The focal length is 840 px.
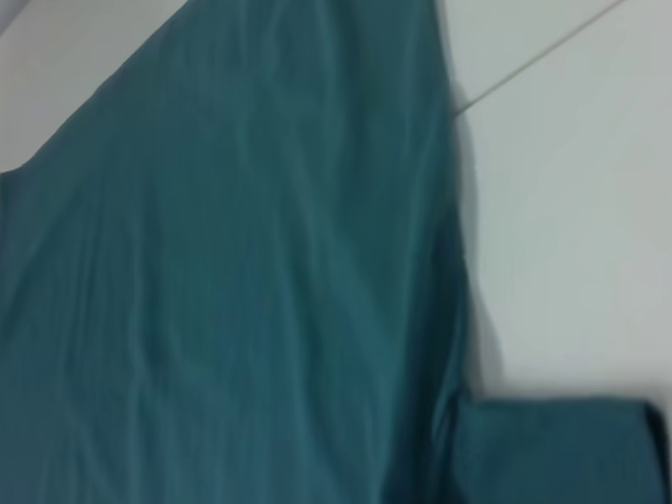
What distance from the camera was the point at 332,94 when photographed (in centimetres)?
49.2

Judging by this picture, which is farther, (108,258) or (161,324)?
(108,258)

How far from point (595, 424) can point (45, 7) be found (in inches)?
36.61

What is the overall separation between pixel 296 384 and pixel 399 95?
0.160 meters

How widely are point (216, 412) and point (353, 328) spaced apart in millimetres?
106

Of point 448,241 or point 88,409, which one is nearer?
point 448,241

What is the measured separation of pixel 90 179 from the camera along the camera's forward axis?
0.707m

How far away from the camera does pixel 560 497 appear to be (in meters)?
0.297

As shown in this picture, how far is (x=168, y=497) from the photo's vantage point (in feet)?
1.517

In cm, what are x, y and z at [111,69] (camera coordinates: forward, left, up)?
(78.5, 20.9, 17.0)

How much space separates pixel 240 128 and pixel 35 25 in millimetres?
594

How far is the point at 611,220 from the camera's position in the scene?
1.072ft

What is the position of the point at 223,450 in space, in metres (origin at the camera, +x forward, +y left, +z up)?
(0.444, 0.059, -0.103)

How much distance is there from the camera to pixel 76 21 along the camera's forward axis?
3.012 feet

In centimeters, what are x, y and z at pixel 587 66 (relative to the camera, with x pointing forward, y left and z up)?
(36.4, -10.7, 7.9)

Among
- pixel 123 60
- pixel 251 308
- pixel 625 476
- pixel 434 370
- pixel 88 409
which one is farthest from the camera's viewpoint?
pixel 123 60

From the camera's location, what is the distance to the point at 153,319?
0.548 metres

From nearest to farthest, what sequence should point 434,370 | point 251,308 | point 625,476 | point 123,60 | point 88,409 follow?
point 625,476, point 434,370, point 251,308, point 88,409, point 123,60

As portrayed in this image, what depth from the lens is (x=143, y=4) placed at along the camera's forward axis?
2.587ft

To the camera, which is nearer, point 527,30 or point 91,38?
point 527,30

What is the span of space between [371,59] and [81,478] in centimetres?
31.3

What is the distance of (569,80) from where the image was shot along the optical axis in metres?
0.369

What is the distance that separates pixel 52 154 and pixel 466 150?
51.8 cm
